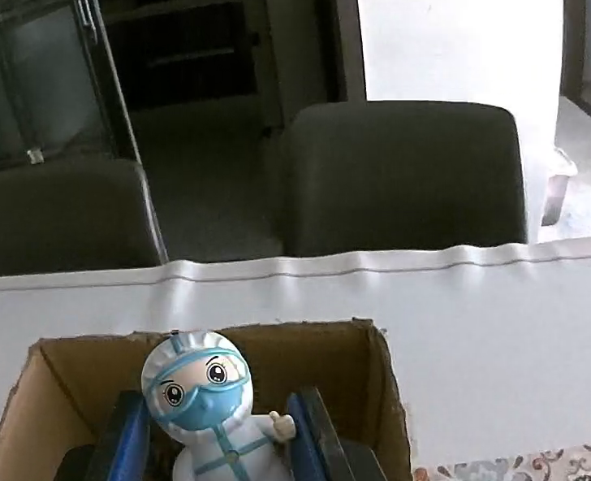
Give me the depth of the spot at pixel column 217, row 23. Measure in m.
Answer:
It's roughly 2.797 metres from the lens.
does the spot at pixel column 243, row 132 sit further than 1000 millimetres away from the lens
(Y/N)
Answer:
Y
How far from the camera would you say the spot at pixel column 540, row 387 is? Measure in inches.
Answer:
The depth is 16.6 inches.
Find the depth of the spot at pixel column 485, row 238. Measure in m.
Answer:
The spot at pixel column 485, row 238 sits about 0.740 metres away.
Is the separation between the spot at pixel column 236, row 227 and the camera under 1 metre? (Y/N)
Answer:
N
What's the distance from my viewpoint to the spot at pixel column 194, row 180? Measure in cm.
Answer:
The camera is 235.8 centimetres from the spot at pixel column 194, row 180.
